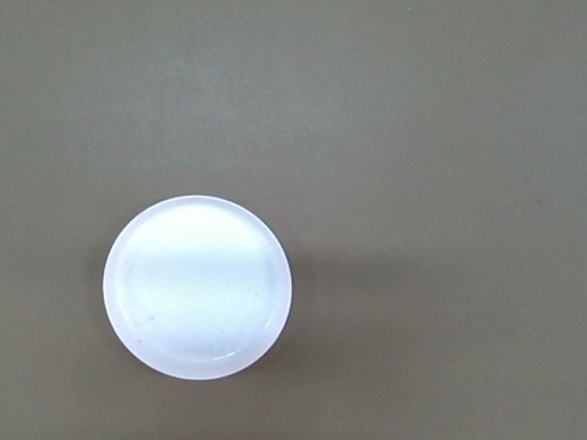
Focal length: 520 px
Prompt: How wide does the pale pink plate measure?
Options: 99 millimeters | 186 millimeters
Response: 186 millimeters

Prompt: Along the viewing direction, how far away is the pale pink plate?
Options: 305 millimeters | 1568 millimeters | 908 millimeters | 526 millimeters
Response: 526 millimeters

